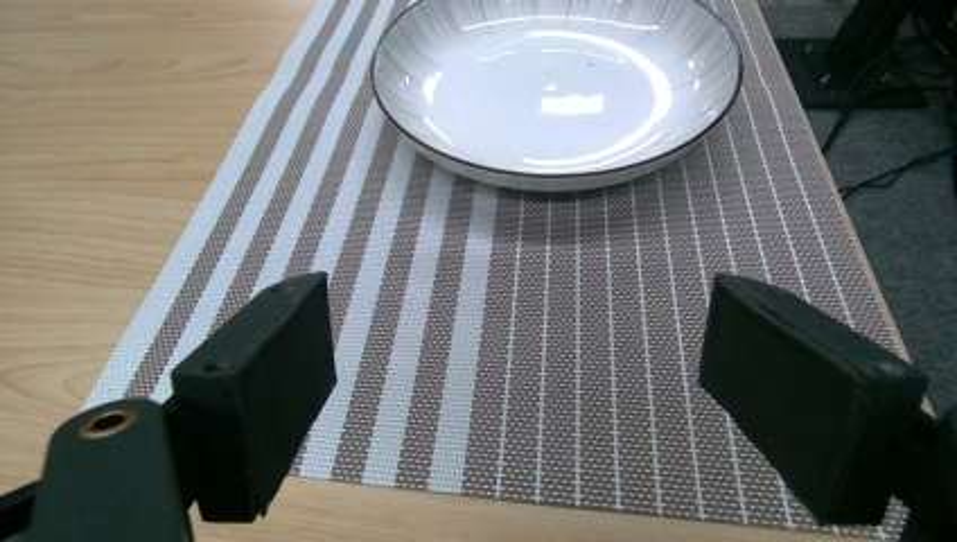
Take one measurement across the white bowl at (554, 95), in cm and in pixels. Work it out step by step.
Real size ≈ 16.5 cm
Edges: (375, 95), (734, 95)
Apparent size = 734 - 375 = 359 px
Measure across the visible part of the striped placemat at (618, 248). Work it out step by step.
Real size ≈ 30.2 cm
Edges: (202, 205), (867, 275)
Apparent size = √((867 - 202)² + (275 - 205)²) = 669 px
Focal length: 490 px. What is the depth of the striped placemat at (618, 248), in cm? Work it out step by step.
Depth = focal length × real size / apparent size = 490 × 30.2 / 669 = 22.1 cm
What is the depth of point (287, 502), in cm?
16.4
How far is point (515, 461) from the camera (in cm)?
16.5
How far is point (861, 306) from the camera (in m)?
0.19
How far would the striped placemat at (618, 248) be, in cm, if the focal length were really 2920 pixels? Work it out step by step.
Depth = focal length × real size / apparent size = 2920 × 30.2 / 669 = 131.8 cm
